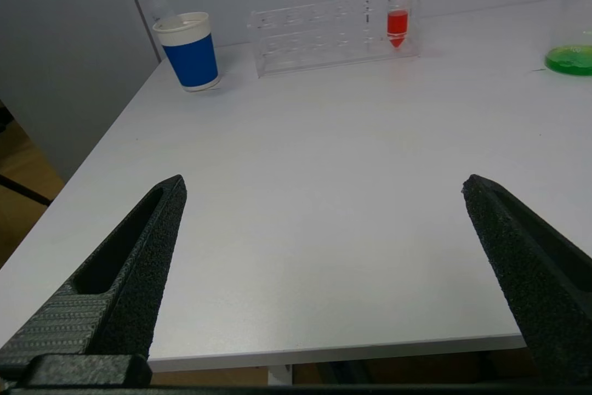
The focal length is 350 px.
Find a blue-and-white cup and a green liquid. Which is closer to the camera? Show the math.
Blue-and-white cup: pixel (183, 30), depth ≈ 46.7 cm
Green liquid: pixel (573, 59), depth ≈ 40.8 cm
Compare the depths: 40.8 < 46.7
Closer to the camera: green liquid
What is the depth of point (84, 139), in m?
0.91
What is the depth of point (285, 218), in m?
0.30
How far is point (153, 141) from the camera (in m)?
0.43
